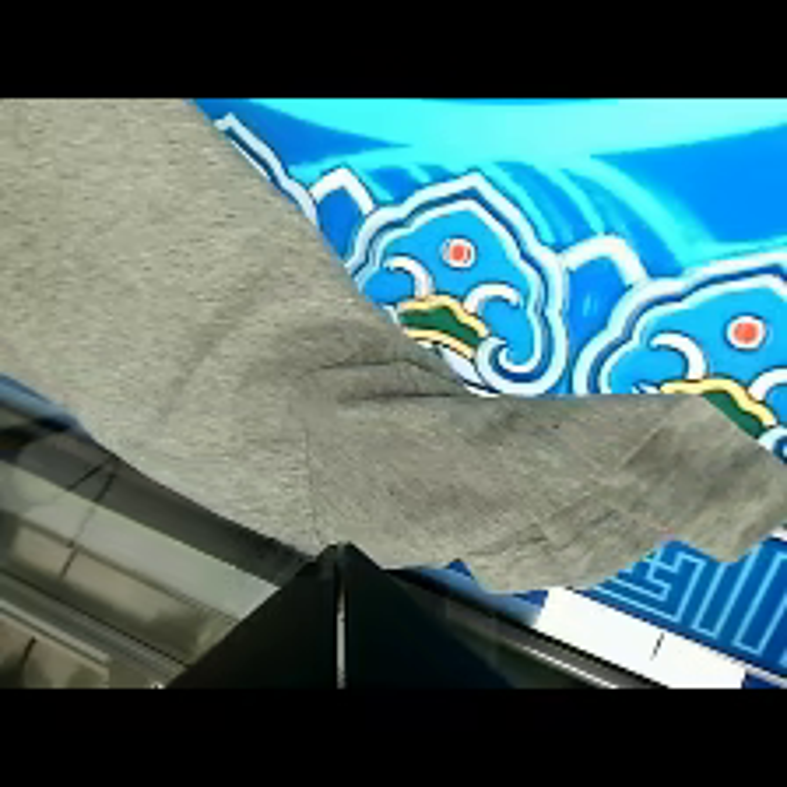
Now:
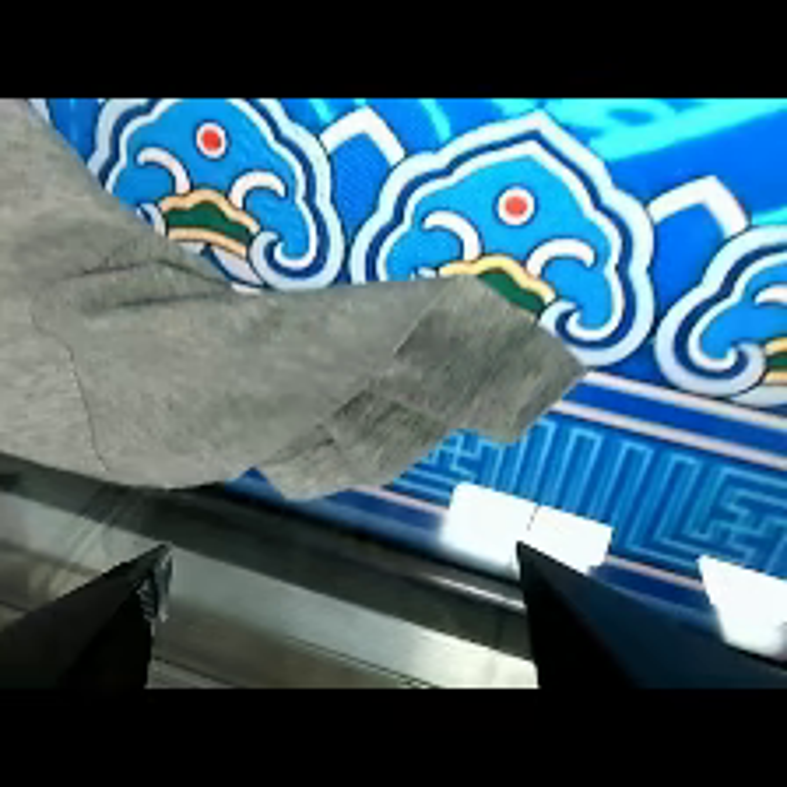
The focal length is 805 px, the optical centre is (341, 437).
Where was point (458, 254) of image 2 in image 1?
[681, 373]
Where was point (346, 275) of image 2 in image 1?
[567, 384]
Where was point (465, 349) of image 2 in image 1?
[689, 466]
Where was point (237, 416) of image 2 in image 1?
[453, 508]
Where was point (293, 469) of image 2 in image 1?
[498, 562]
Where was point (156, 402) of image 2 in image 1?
[378, 488]
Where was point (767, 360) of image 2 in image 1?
out of view
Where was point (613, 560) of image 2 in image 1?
out of view
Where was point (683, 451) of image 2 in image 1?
out of view
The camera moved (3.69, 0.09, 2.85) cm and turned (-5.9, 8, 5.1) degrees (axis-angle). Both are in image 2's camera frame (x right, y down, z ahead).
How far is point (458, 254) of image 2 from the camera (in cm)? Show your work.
Same point in image 1: (681, 373)
Lens distortion: small
With the camera's turn undone = (681, 373) rotated by (5.9, -8, -5.1) degrees = (549, 269)
Disparity in x = 549 - 458 = 91 px
Pixels from centre = 549 - 341 = 208 px
Depth = (focal length * move right - pixels from centre * move ahead) / disparity = (805 * 3.69 - 208 * 2.85) / 91 = (2970.45 - 592.8) / 91 = 2377.65 / 91 = 26.1 cm
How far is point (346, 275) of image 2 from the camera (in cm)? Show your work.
Same point in image 1: (567, 384)
Lens distortion: small
With the camera's turn undone = (567, 384) rotated by (5.9, -8, -5.1) degrees = (443, 288)
Disparity in x = 443 - 346 = 97 px
Pixels from centre = 443 - 341 = 102 px
Depth = (focal length * move right - pixels from centre * move ahead) / disparity = (805 * 3.69 - 102 * 2.85) / 97 = (2970.45 - 290.7) / 97 = 2679.75 / 97 = 27.6 cm
